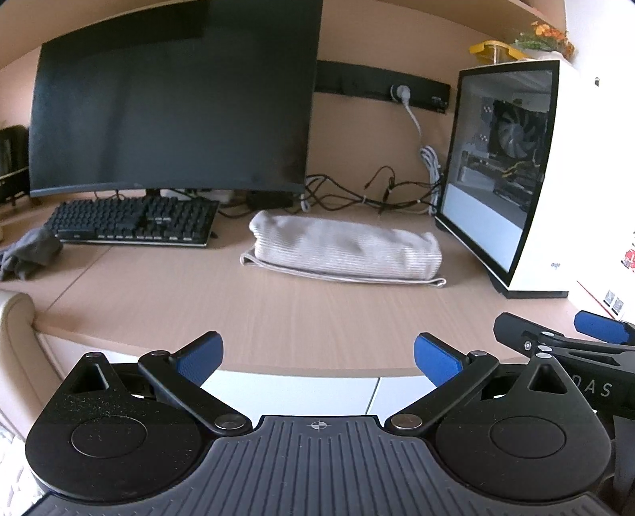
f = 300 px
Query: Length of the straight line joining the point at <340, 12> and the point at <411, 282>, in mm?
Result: 643 mm.
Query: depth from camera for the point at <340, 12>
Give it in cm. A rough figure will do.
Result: 55 cm.
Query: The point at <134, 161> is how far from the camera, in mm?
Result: 510 mm.
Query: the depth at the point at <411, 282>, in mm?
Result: 448 mm.
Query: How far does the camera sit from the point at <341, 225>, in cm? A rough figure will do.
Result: 49 cm.
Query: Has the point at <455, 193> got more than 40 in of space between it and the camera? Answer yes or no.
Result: No.
